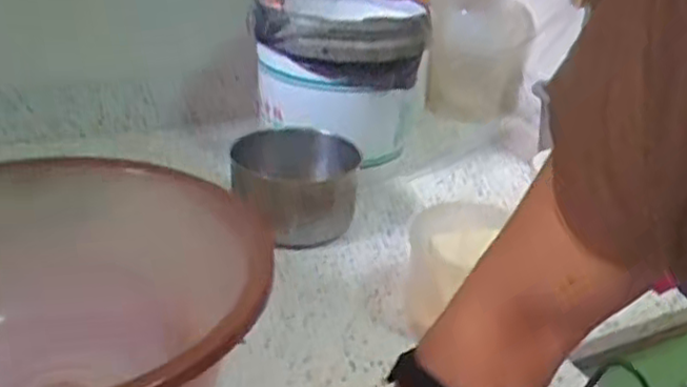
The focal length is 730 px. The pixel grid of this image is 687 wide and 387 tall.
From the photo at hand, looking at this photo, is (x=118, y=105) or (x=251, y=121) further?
(x=251, y=121)

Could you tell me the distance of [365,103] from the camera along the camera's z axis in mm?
816

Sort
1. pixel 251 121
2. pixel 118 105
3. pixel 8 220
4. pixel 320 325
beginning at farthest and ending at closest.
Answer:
pixel 251 121
pixel 118 105
pixel 320 325
pixel 8 220

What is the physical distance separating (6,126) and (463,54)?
0.616m

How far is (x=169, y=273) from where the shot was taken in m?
0.647

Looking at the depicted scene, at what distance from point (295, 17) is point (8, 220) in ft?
1.229

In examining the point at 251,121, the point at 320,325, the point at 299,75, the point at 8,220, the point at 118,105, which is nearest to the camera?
the point at 8,220

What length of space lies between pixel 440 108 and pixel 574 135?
770 mm

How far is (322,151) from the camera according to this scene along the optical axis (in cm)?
82.3

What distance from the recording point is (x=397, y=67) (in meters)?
0.826

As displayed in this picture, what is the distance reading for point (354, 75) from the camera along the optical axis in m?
0.808

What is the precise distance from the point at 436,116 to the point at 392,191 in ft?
0.758

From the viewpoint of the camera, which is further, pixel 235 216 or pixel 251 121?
pixel 251 121

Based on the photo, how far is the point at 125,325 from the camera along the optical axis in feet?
2.111

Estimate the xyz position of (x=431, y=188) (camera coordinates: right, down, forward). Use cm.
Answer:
(10.9, -0.6, 90.1)

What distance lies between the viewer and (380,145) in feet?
2.818

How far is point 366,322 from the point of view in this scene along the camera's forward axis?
655mm

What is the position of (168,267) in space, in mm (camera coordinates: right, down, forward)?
(-153, 65, 643)

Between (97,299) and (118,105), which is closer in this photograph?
(97,299)

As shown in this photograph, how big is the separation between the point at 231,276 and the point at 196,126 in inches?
12.57

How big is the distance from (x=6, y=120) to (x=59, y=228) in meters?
0.352

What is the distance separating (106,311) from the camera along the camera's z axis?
0.631 metres

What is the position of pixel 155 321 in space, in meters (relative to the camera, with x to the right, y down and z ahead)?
(-0.168, 0.114, 0.656)
